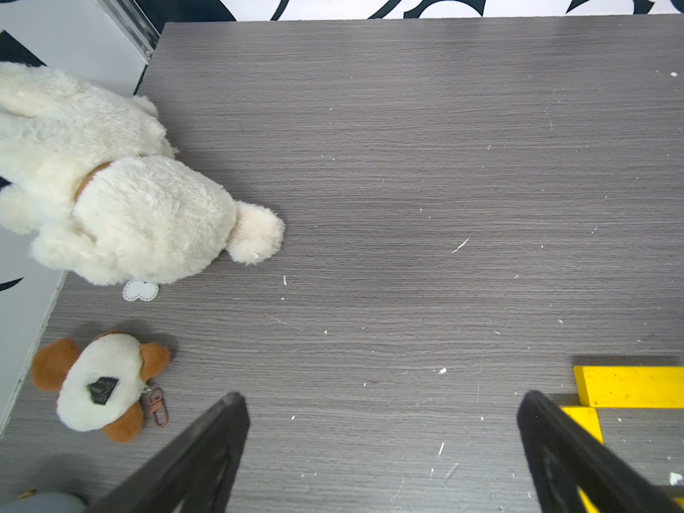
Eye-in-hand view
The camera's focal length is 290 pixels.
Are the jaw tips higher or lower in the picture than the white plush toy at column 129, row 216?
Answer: lower
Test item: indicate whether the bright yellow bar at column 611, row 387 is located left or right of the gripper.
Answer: right
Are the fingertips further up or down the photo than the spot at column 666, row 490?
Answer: up
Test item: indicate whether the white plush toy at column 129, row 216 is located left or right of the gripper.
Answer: left
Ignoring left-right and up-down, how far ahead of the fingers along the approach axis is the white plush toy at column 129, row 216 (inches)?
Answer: 5.7 in
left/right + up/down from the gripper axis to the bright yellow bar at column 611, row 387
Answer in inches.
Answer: 7.8 in right and 4.7 in down
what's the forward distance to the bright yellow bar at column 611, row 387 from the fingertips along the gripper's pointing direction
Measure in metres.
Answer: 0.104 m
